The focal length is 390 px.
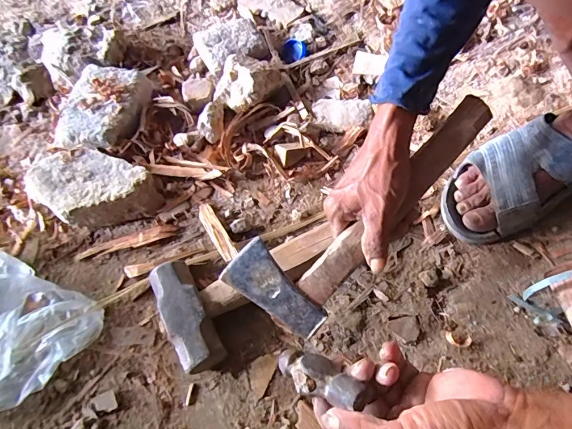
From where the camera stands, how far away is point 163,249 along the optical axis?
506 mm

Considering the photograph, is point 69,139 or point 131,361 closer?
point 131,361

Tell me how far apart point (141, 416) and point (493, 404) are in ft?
1.13

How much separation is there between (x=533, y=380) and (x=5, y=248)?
63.7 cm

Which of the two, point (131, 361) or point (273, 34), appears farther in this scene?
point (273, 34)

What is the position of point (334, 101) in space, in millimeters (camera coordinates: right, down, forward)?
(73, -166, 572)

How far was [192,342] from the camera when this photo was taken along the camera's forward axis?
401mm

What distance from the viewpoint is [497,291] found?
410 millimetres

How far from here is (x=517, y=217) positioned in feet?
1.40

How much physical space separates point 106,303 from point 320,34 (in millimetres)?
521

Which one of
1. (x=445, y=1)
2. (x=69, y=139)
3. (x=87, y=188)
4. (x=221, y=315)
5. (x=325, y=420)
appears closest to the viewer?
(x=325, y=420)

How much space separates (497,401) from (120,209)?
462 mm

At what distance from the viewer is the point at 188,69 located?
26.57 inches

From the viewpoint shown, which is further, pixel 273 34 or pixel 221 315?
pixel 273 34

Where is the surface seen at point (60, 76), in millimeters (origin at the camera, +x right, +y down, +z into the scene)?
(-357, -221, 658)

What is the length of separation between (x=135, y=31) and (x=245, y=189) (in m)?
0.41

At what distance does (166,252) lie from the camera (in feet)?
1.65

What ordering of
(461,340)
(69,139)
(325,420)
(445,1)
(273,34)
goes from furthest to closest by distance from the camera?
(273,34) > (69,139) > (461,340) > (445,1) > (325,420)

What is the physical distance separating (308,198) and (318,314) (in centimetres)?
18.0

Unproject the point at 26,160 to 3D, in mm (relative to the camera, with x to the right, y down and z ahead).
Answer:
(-380, -80, 614)

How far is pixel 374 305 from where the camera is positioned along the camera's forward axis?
16.94 inches

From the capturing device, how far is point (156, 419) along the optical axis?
1.361 feet

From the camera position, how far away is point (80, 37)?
67.4 cm
